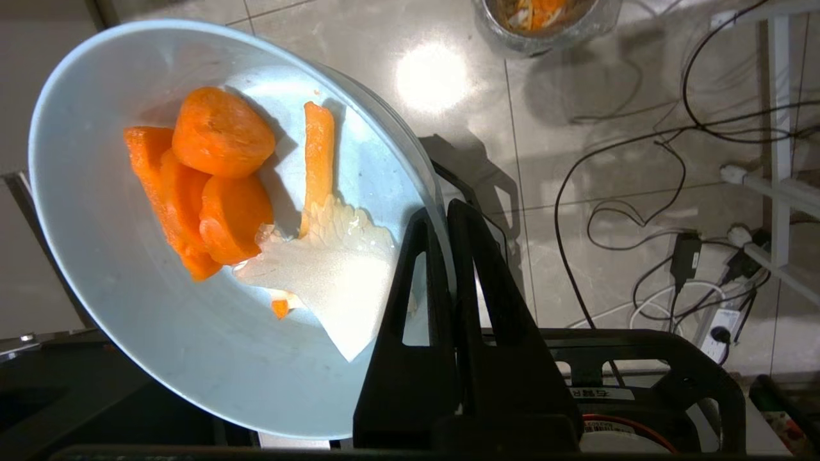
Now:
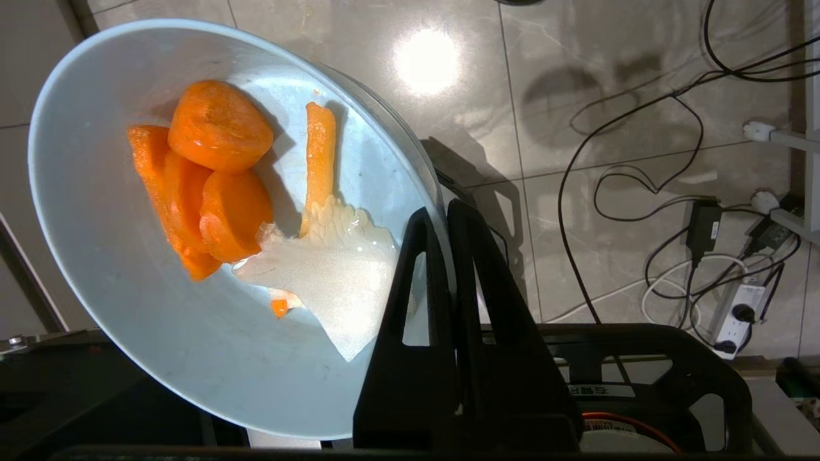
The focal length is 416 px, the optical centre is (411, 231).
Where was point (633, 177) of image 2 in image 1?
[622, 211]
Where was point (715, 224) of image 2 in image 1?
[695, 254]
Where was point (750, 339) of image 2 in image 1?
[727, 357]
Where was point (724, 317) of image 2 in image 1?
[703, 337]
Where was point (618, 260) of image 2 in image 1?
[609, 285]
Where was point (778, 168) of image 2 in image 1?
[751, 206]
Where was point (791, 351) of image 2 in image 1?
[764, 369]
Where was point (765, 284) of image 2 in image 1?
[740, 309]
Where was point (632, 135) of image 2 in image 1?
[622, 174]
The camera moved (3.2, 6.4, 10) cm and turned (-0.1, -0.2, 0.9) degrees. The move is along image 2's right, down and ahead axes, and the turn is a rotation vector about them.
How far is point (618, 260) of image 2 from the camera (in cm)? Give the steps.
Match in image 1: (609, 285)
Lens distortion: small
Corrected for the turn = (609, 285) rotated by (0.1, 0.2, -0.9) degrees = (612, 281)
Disparity in y = 281 - 260 = 21 px
Pixels from centre = 281 - 231 = 50 px
Depth = (focal length * move down - pixels from centre * move ahead) / disparity = (416 * 6.4 - 50 * 10) / 21 = (2662.4 - 500) / 21 = 2162.4 / 21 = 103.0 cm
